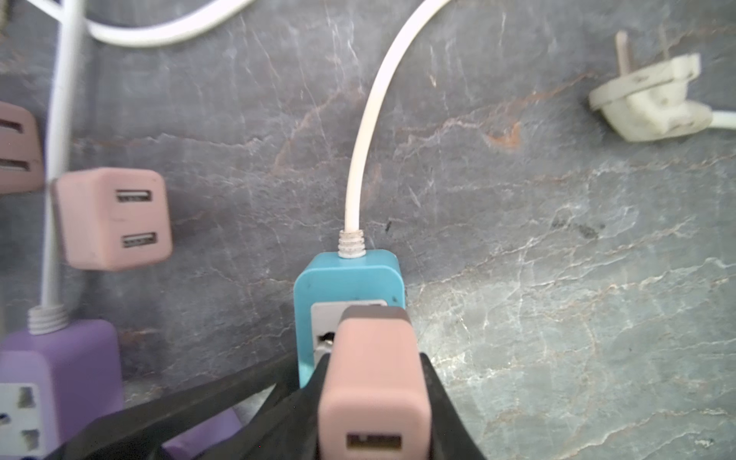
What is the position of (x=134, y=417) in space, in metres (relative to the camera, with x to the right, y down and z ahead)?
(-0.086, 0.066, 0.094)

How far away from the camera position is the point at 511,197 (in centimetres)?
14.0

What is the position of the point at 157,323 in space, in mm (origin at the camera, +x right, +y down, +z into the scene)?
(-122, 54, 147)

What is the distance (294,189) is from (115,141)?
99 millimetres

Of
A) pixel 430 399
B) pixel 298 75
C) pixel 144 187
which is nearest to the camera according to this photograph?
pixel 430 399

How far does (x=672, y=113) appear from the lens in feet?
0.368

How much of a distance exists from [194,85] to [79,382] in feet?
0.494

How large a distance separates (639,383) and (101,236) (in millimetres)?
278

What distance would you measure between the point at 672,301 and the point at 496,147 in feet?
0.423

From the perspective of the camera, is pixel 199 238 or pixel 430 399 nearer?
pixel 430 399

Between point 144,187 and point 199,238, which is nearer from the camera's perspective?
point 144,187

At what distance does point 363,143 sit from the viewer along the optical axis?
13.0 cm

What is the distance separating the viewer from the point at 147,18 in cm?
13.4

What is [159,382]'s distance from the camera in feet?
0.492

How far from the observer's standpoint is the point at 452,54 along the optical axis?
0.134 metres

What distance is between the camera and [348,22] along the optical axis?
133 mm

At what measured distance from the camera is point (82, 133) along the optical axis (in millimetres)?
139

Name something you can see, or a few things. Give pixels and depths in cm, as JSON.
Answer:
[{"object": "white plug", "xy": [653, 104], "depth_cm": 11.0}, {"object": "teal socket strip", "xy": [346, 283], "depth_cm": 11.2}]
